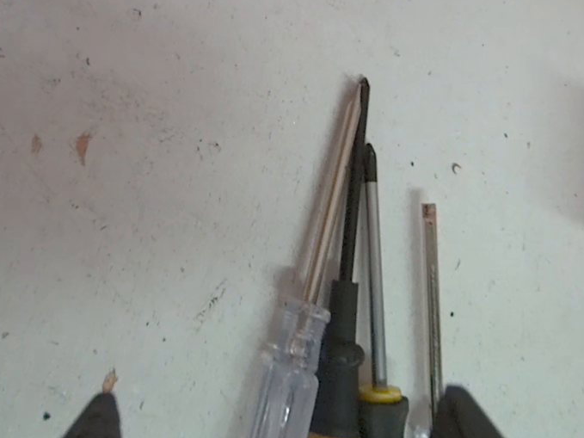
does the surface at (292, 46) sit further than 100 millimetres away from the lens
yep
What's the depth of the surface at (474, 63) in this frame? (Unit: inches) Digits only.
9.0
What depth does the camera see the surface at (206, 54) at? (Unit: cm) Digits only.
18.0
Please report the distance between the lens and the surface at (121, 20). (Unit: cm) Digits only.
16.8
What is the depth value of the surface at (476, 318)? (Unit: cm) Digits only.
23.0
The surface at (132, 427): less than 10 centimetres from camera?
nope
